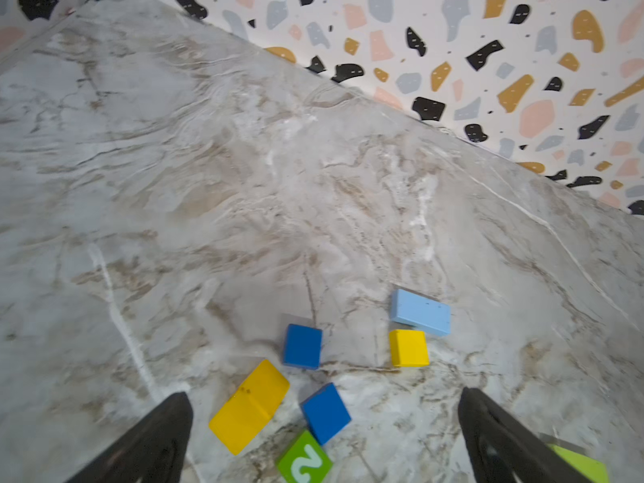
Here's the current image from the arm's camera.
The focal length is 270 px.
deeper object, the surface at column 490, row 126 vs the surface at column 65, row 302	surface at column 490, row 126
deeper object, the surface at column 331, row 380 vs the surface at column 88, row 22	surface at column 88, row 22
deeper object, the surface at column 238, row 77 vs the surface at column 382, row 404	surface at column 238, row 77
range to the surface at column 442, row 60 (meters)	0.42
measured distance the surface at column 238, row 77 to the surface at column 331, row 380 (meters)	0.37
